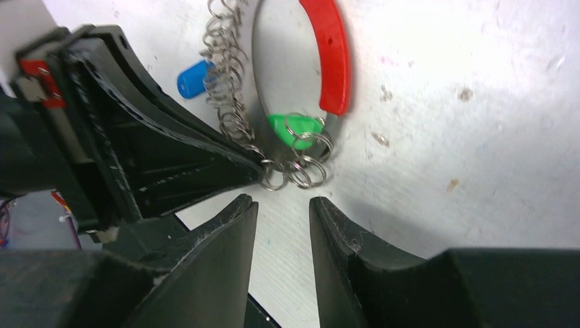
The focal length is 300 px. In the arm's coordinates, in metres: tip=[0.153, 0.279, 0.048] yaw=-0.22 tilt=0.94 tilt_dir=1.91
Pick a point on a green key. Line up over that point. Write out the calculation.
Green key: at (303, 124)
Where the gripper would land: (325, 185)
Error right in the picture ~ -0.014 m
Error up in the picture ~ 0.038 m
Picture right, in the arm's axes = (cos(yaw), sin(yaw)) = (cos(-0.22), sin(-0.22)) = (0.976, -0.218)
Picture up, in the arm's axes = (-sin(yaw), cos(yaw)) = (0.218, 0.976)
Move = error right * picture right + error up * picture up = -0.014 * (0.976, -0.218) + 0.038 * (0.218, 0.976) = (-0.005, 0.040) m
Goal = tip + move = (0.153, 0.279) + (-0.005, 0.040) = (0.148, 0.319) m
Distance to move = sqrt((-0.005)**2 + 0.040**2) = 0.040 m
Lined up already (within 0.02 m)? 0.040 >= 0.02, so no
